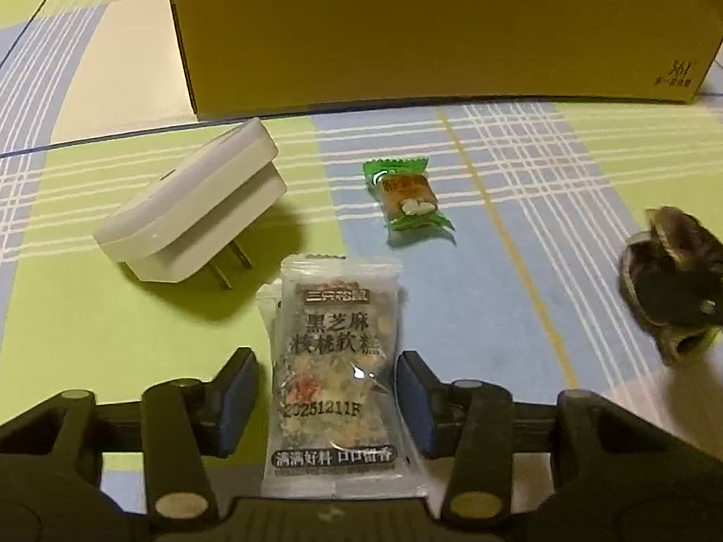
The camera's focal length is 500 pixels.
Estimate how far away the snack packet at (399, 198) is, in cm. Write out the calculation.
True span ≈ 2.3 cm
Edges: (381, 206), (430, 187)
Apparent span = √((430 - 381)² + (206 - 187)²) = 53 px
Distance from the camera = focal length × true span / apparent span = 500 × 2.3 / 53 = 21.7 cm
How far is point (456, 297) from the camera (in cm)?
19.3
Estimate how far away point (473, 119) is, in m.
0.262
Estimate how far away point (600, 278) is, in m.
0.198
